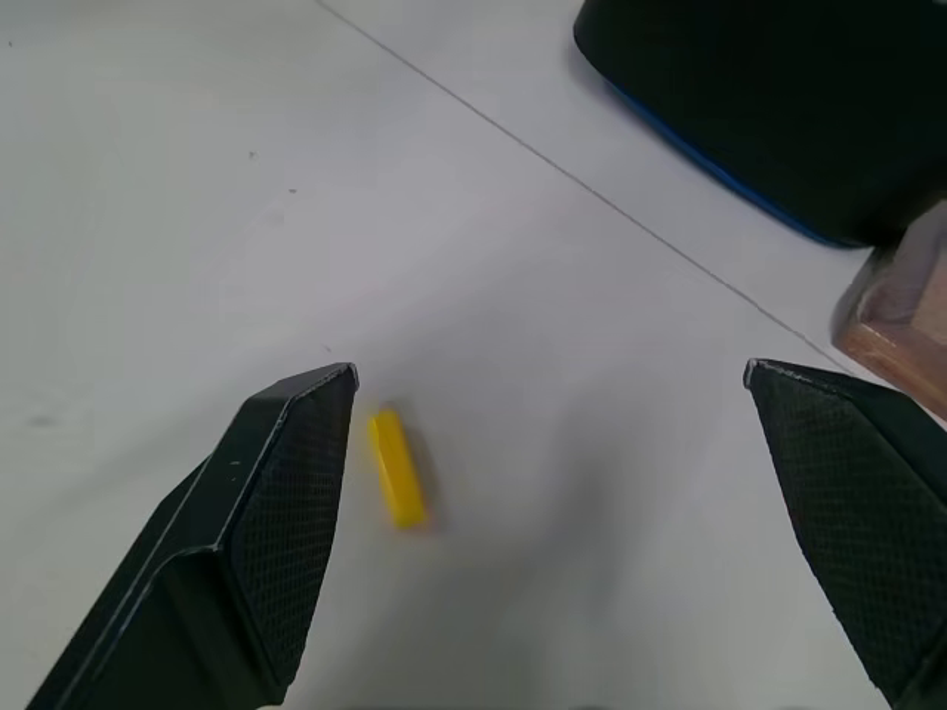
I'd like to know the width of the cap.
It measures about 12 mm.

